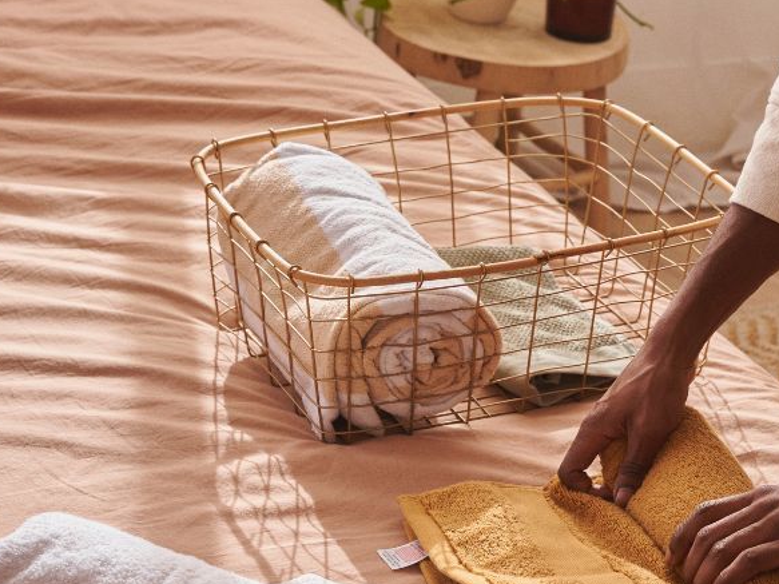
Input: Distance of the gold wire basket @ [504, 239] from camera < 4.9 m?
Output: Yes
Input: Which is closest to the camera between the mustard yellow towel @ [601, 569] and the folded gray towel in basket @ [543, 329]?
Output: The mustard yellow towel
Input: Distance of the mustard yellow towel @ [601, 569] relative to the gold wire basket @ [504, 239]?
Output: 0.6 m
